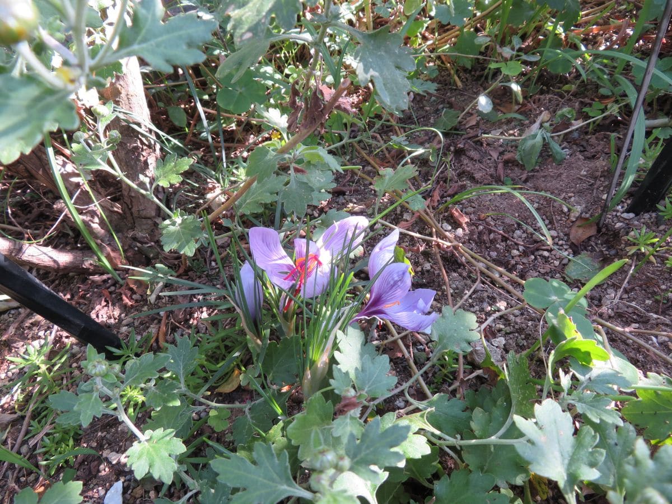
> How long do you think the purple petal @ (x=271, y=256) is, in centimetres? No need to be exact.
That's around 4 cm.
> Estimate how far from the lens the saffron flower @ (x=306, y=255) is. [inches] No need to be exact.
Maybe 12 in.
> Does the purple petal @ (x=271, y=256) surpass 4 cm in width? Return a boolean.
False
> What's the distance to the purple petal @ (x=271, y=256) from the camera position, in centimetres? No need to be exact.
Its depth is about 30 cm.
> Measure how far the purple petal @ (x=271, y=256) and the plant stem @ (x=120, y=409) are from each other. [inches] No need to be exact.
It comes to 4 in.
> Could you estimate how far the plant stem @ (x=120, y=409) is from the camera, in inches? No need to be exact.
The plant stem @ (x=120, y=409) sits about 10 in away.
